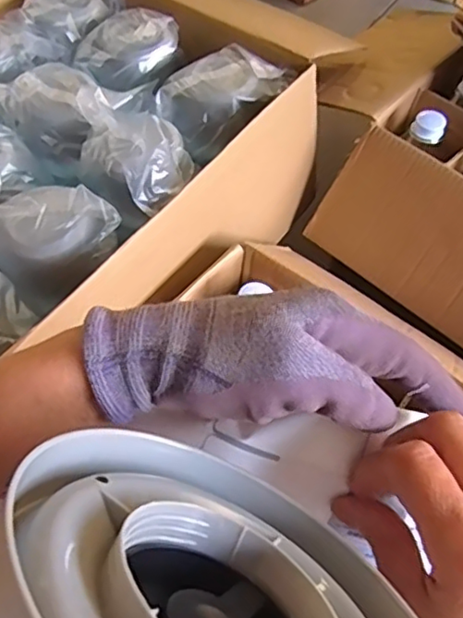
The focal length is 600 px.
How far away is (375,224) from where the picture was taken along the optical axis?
80.4 cm

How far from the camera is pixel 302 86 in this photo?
2.409 ft

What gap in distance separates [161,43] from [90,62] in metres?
0.096

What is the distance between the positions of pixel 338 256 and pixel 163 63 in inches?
13.70

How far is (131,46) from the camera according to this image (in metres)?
0.744

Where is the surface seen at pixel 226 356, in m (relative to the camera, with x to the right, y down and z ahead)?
(-0.002, 0.018, 0.240)

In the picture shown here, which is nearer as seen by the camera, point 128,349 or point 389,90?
point 128,349

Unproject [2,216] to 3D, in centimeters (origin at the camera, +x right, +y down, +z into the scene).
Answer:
(-22.3, -9.0, 58.1)

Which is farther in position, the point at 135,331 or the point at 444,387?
the point at 444,387

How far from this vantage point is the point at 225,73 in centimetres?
73.1

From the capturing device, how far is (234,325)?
24.7 cm

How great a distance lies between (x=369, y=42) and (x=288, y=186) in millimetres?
317

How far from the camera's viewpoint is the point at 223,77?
2.385 ft

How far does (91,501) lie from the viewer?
19.3 cm

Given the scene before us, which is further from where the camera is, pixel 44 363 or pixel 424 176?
pixel 424 176

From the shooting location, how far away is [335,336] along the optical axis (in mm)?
256

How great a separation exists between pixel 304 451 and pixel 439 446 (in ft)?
0.192

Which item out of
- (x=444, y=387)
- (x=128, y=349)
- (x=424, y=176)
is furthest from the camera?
(x=424, y=176)

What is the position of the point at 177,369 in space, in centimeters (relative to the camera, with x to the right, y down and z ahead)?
(-2.2, 2.4, 24.5)

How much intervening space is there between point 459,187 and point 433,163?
0.044m

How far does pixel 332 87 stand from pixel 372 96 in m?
0.063

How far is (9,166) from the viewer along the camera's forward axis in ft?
2.043

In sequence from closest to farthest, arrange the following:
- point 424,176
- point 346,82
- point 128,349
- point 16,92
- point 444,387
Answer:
1. point 128,349
2. point 444,387
3. point 16,92
4. point 424,176
5. point 346,82
